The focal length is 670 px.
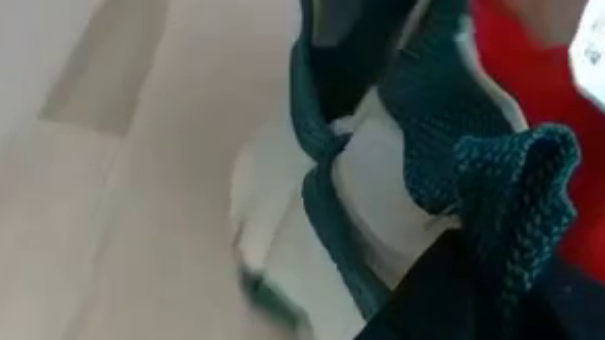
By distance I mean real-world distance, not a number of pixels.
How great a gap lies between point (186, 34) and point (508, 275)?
211 mm

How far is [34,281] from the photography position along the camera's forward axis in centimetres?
24.2

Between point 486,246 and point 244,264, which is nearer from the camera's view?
point 486,246

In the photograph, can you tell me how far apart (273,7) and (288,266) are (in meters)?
0.106

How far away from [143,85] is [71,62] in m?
0.027

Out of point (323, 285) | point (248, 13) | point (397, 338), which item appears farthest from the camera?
point (248, 13)

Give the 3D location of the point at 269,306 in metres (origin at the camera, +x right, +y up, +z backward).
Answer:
(-0.010, -0.047, -0.241)

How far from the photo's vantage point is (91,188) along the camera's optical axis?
0.828 ft

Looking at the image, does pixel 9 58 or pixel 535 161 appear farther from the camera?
pixel 9 58

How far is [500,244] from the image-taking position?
0.083 metres

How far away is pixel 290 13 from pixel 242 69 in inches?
1.24

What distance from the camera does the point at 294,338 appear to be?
0.238 m

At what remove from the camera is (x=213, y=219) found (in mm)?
250

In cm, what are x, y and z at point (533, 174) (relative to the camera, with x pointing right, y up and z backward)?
(2.9, -0.1, -8.1)

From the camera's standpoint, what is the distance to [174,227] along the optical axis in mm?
249

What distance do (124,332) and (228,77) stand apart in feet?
0.324

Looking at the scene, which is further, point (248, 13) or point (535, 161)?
point (248, 13)

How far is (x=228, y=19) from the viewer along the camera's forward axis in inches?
10.81

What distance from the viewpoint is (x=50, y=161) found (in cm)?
25.5

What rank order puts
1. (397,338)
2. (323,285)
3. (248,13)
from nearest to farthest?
(397,338) → (323,285) → (248,13)

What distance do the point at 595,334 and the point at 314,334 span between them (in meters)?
0.179

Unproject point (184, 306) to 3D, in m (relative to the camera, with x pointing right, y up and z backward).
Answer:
(-0.038, -0.046, -0.241)

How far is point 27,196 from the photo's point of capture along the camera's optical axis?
0.251m
